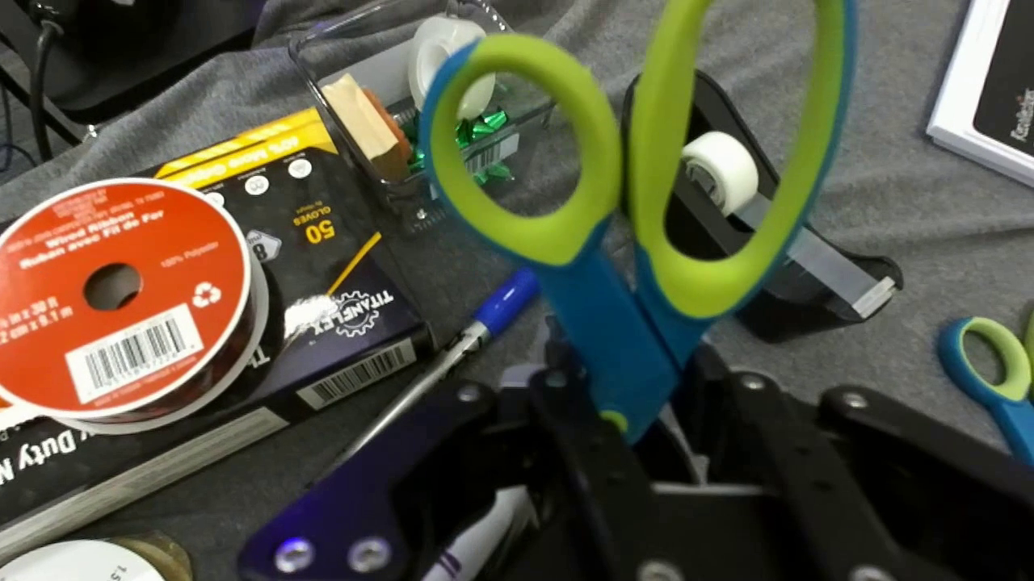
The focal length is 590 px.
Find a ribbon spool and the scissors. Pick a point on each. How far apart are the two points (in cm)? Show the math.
Ribbon spool: at (134, 289), depth ≈ 22.6 cm
Scissors: at (636, 329), depth ≈ 13.2 cm
Offset across the image ≈ 17.2 cm
Depth offset = 22.6 − 13.2 = 9.4 cm
Straight-line distance = √(offset across the image² + depth offset²) = √(17.2² + 9.4²) = 19.6 cm
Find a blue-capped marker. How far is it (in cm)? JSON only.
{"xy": [511, 297], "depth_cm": 31.2}
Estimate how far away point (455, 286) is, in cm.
32.8
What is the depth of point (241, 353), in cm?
23.5
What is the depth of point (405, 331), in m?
0.258
